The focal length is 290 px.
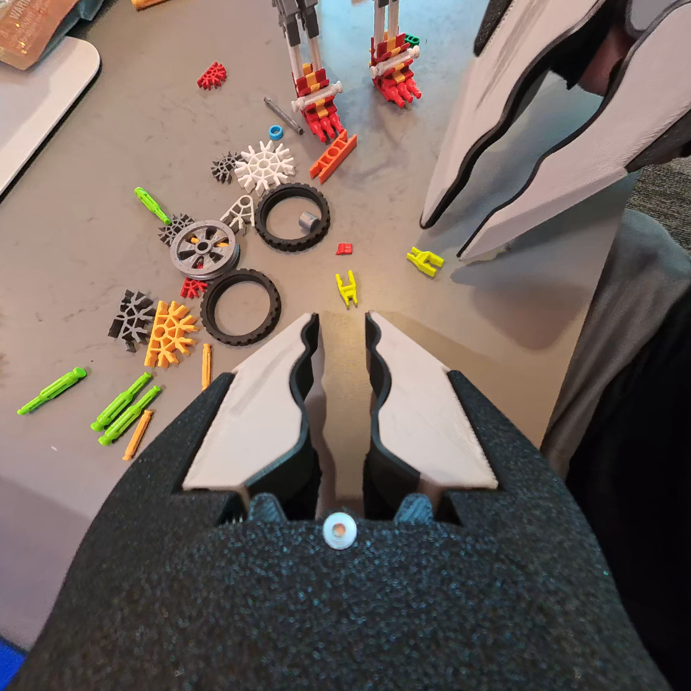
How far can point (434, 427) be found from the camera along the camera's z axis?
7.5 centimetres

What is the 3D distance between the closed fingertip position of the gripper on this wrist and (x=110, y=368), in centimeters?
13.5

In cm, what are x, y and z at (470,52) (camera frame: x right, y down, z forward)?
(8.7, -20.3, 20.1)

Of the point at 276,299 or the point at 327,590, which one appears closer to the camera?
the point at 327,590

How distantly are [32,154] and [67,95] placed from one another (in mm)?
53

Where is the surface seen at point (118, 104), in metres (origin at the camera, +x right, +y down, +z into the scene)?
(-0.167, -0.177, 0.213)

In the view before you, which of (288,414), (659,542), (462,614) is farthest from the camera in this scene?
(659,542)

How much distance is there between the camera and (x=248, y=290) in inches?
6.65

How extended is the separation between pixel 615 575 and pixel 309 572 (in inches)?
8.35

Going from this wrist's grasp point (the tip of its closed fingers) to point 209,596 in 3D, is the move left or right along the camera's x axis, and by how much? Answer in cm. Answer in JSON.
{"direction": "left", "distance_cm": 2.1}

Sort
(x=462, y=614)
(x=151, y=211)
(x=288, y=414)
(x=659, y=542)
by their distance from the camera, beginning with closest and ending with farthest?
(x=462, y=614) → (x=288, y=414) → (x=659, y=542) → (x=151, y=211)

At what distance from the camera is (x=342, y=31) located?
215mm

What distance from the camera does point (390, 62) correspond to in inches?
7.16

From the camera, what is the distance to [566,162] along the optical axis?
0.352 ft

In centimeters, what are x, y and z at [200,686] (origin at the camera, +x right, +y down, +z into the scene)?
(-1.8, 4.3, 3.6)

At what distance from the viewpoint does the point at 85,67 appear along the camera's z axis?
0.724ft

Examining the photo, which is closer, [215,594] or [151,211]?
[215,594]

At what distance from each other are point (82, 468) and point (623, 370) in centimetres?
35.7

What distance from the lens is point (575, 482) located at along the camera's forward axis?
0.20 m

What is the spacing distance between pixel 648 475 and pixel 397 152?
241mm

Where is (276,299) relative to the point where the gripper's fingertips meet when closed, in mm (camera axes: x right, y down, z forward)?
(-38, -10, 9)

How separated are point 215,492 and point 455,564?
0.05 metres

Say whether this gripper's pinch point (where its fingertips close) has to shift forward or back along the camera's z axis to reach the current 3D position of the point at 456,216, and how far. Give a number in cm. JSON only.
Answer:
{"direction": "forward", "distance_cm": 1.9}

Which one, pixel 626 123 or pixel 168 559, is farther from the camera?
pixel 626 123

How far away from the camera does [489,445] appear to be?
7.1 centimetres

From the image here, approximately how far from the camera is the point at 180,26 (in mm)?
229

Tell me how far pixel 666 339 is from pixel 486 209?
0.559 ft
